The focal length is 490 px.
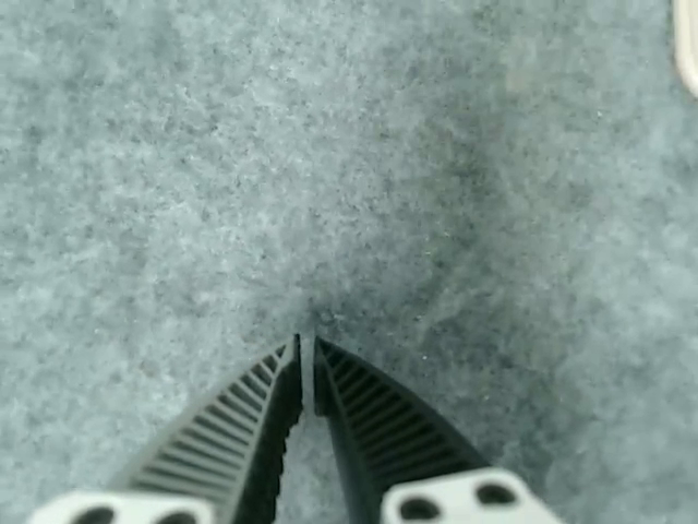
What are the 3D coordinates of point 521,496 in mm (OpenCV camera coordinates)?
(27, 35, 72)

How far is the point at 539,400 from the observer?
0.160 meters

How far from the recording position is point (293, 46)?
0.541 feet

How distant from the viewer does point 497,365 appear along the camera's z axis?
160mm

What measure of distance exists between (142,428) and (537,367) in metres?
0.128

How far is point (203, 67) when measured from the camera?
16.5cm

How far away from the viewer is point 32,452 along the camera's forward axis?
0.523 feet

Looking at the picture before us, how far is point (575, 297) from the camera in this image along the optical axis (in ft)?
0.532

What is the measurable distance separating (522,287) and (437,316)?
0.029 meters

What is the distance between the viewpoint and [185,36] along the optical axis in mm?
166

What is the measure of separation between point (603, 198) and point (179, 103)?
0.144 metres

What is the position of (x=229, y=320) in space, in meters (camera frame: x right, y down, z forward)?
(-0.034, 0.021, 0.159)

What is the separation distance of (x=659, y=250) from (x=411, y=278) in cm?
8.2

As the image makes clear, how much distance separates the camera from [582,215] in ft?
0.538

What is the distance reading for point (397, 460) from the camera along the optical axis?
8.5 cm

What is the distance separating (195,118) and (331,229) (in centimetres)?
5.8

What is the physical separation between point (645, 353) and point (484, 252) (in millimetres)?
61

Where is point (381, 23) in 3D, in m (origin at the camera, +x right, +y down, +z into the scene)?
(0.015, -0.078, 0.167)
